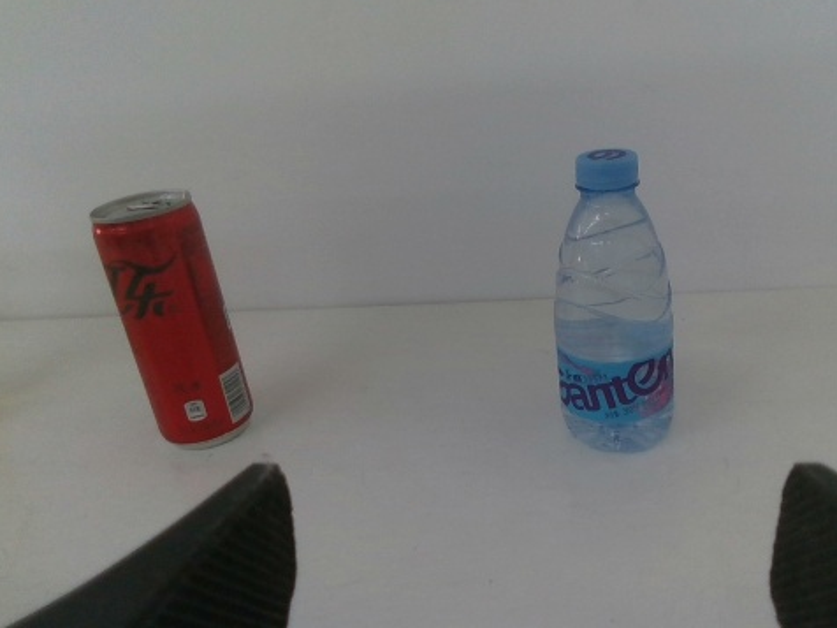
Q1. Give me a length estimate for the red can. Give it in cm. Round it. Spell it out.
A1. Fifteen centimetres.

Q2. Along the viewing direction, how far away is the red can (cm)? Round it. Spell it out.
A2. Forty-two centimetres.

